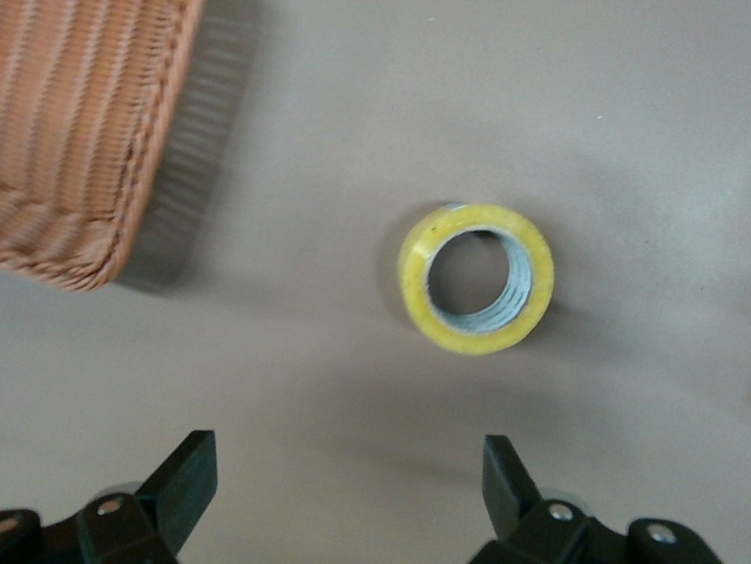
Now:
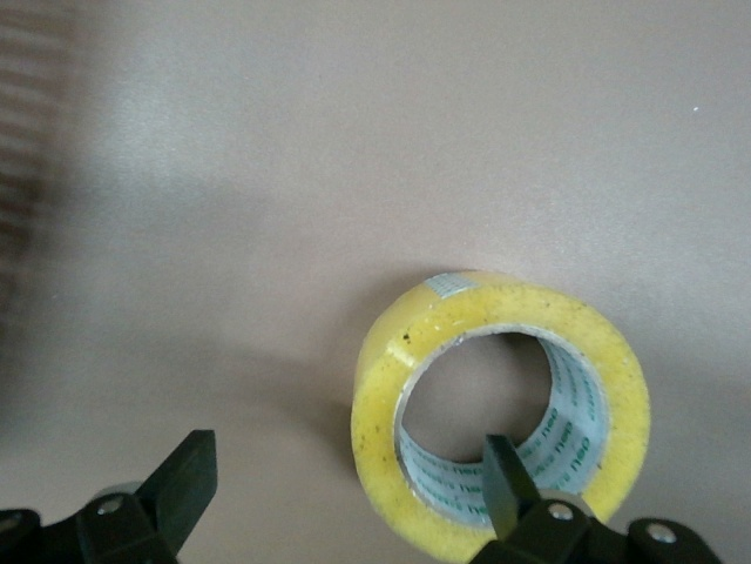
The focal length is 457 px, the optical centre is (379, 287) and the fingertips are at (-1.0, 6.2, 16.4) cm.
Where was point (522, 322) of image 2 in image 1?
[492, 225]
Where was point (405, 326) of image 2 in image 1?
[433, 223]
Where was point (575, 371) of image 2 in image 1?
[519, 257]
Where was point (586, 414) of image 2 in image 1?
[523, 280]
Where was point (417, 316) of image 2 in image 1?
[439, 219]
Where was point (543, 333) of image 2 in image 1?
[503, 231]
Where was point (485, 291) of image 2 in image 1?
[473, 208]
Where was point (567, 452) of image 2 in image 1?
[513, 302]
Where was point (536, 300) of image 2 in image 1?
[500, 213]
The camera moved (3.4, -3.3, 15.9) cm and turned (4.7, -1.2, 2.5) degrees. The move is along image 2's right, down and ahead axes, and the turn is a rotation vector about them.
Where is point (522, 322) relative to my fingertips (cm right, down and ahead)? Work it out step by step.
Match in image 1: (492, 225)
Lens distortion: small
Without the rotation = (492, 225) rotated by (-4.7, 1.2, -2.5) degrees = (499, 258)
Disparity in y = 258 - 322 = -64 px
Pixels from centre = 258 - 287 = -29 px
Depth = (focal length * move down - pixels from centre * move ahead) / disparity = (457 * (-3.3) - (-29) * 15.9) / (-64) = (-1508.1 - (-461.1)) / (-64) = -1047 / (-64) = 16.4 cm
Right of the camera = (x - centre x) * depth / focal length = (522 - 379) * 16.4 / 457 = 5.1 cm
Down from the camera = (y - centre y) * depth / focal length = (322 - 287) * 16.4 / 457 = 1.3 cm
From the fingertips = (right, down, depth) - fingertips = (5.1, 1.3, 16.4) - (-1.0, 6.2, 16.4) = (6.1, -4.9, 0.0) cm
Between the fingers? no
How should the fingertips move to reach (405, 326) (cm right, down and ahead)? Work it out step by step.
Match in image 1: (433, 223)
Lens distortion: small
Without the rotation = (433, 223) rotated by (-4.7, 1.2, -2.5) degrees = (440, 258)
Disparity in y = 258 - 326 = -68 px
Pixels from centre = 258 - 287 = -29 px
Depth = (focal length * move down - pixels from centre * move ahead) / disparity = (457 * (-3.3) - (-29) * 15.9) / (-68) = (-1508.1 - (-461.1)) / (-68) = -1047 / (-68) = 15.4 cm
Right of the camera = (x - centre x) * depth / focal length = (405 - 379) * 15.4 / 457 = 0.9 cm
Down from the camera = (y - centre y) * depth / focal length = (326 - 287) * 15.4 / 457 = 1.3 cm
From the fingertips = (right, down, depth) - fingertips = (0.9, 1.3, 15.4) - (-1.0, 6.2, 16.4) = (1.9, -4.9, -1.0) cm
Between the fingers? no
